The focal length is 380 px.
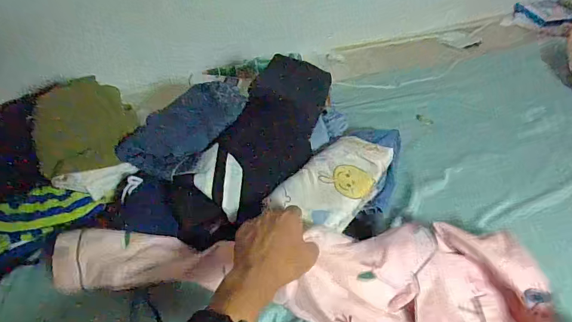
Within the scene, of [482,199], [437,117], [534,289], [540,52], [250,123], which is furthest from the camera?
[540,52]

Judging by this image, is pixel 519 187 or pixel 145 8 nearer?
pixel 519 187

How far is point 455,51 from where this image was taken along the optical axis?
1174 millimetres

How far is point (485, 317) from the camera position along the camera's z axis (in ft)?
1.630

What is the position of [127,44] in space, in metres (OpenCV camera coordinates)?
(-0.374, -0.274, 0.899)

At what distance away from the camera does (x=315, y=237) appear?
479 millimetres

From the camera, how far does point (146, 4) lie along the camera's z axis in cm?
93.4

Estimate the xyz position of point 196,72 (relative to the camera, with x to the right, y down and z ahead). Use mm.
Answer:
(-248, -244, 1056)

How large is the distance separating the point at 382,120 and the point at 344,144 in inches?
10.95

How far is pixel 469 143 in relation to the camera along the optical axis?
2.742ft

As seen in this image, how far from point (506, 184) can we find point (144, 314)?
2.273 ft

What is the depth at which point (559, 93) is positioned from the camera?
0.942m

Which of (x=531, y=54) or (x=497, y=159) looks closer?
(x=497, y=159)

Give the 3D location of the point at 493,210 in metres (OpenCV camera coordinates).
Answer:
(0.385, 0.091, 0.706)

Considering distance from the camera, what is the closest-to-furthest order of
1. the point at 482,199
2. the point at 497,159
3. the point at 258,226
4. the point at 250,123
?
the point at 258,226
the point at 250,123
the point at 482,199
the point at 497,159

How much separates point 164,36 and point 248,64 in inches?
8.99

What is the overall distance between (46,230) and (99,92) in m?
0.225

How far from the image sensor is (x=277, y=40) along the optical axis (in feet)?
4.141

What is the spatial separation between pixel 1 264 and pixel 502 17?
152.4cm

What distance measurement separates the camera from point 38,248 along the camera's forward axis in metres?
0.569

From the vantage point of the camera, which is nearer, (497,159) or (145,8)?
(497,159)

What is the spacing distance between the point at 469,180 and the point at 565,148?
0.891 feet

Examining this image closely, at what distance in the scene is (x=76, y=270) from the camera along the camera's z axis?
51.0cm
